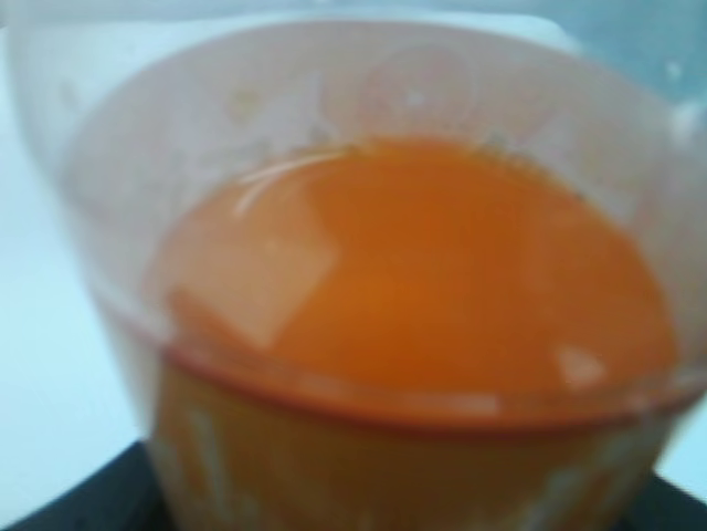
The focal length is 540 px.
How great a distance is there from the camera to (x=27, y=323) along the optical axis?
22.9 centimetres

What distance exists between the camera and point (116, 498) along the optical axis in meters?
0.073

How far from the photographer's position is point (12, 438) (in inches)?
7.68

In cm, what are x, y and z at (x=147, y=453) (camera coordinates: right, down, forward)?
(-3.3, 3.3, 8.8)

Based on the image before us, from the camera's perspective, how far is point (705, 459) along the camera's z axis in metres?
0.180

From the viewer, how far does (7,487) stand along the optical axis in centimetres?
18.2

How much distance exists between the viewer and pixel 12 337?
223mm

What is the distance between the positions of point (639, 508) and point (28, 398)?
0.209 m

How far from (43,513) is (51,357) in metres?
0.168

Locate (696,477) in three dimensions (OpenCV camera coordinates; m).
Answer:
(0.110, 0.074, 0.176)

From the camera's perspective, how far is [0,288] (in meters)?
0.240

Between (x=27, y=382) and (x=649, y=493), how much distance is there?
215 millimetres

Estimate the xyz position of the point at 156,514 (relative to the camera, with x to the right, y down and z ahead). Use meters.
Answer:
(-0.026, 0.035, 0.072)

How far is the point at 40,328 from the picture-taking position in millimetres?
229

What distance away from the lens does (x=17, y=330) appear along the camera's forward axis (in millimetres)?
226

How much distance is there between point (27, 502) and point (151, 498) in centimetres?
13.8
